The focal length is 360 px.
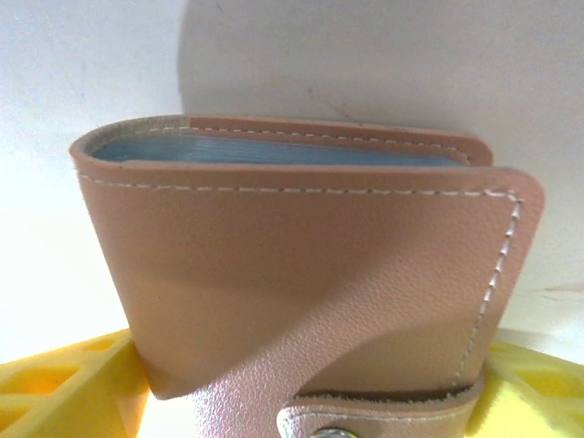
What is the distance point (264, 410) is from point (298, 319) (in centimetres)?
2.6

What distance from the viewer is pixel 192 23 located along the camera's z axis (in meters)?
0.065

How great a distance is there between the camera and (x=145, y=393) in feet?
0.291

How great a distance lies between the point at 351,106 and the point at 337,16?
0.015 metres

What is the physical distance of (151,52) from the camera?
0.069 metres

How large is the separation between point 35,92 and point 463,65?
87mm

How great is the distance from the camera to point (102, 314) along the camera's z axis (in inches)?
4.33

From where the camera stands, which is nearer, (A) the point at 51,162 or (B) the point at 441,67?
(B) the point at 441,67

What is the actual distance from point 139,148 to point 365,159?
40mm

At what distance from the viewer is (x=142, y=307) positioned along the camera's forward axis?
6.4 centimetres

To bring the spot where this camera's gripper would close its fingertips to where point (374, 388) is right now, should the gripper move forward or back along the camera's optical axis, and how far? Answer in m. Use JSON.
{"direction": "back", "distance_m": 0.029}

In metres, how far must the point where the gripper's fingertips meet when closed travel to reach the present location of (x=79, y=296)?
0.067

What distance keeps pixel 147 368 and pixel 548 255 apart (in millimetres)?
90

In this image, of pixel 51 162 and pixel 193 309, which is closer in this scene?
pixel 193 309

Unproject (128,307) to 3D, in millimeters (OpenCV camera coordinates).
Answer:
(-30, 16, 66)

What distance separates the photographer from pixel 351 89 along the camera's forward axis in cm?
6.7

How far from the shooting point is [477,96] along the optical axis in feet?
0.210

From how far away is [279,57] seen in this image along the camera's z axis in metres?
0.066

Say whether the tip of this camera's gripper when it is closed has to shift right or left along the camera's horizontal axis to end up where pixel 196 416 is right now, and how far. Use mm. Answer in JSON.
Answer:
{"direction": "left", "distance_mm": 22}

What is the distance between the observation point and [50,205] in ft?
0.301

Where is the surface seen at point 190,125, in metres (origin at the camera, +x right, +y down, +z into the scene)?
(-0.019, -0.018, 0.070)

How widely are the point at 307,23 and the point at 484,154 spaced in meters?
0.040

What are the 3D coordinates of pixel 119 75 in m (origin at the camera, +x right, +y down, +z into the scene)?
(-0.035, -0.029, 0.072)

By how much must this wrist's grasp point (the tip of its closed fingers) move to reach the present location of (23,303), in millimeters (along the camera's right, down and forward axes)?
(-87, -7, 20)
